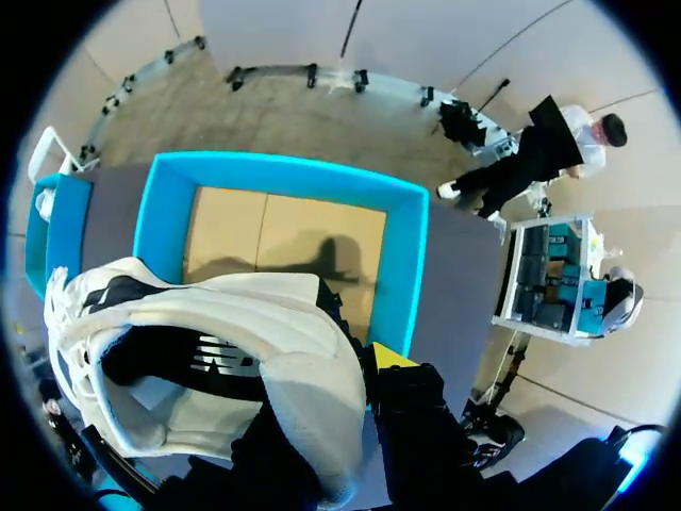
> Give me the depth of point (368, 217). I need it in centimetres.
The depth is 38.6 centimetres.
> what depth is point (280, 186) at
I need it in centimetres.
Somewhere near 30.8 centimetres.
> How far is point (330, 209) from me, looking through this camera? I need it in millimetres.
371 millimetres.
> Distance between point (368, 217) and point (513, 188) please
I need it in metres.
Roughly 0.964 metres.
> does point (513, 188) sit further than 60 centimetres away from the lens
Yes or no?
yes
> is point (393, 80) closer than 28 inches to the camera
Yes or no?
no
